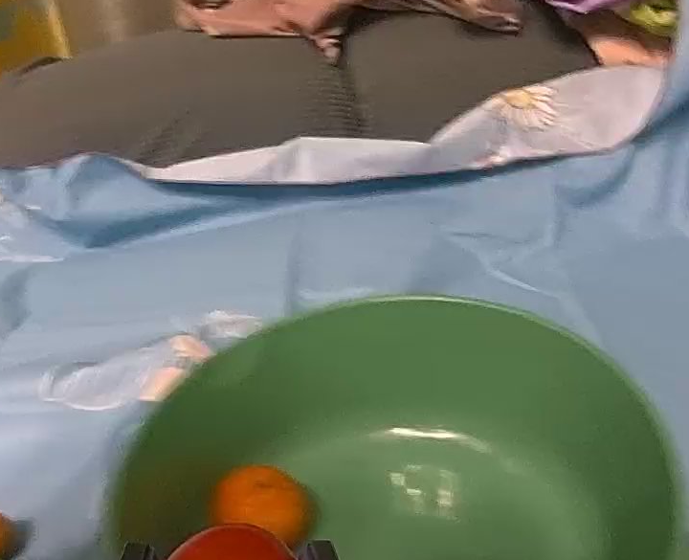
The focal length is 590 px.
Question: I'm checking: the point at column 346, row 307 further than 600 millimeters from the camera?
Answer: no

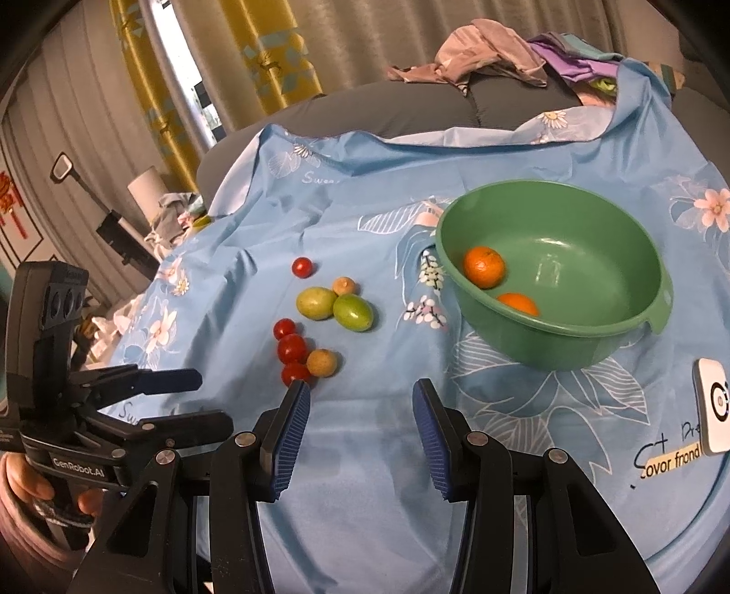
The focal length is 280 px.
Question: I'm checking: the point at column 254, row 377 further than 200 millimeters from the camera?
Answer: yes

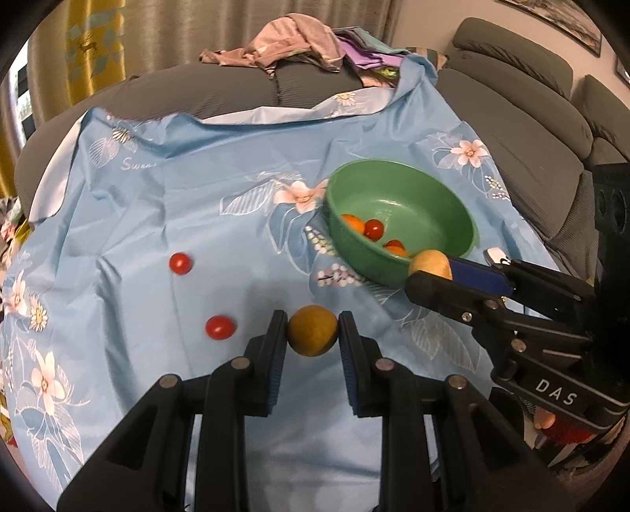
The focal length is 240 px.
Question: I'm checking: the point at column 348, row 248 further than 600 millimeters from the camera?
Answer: no

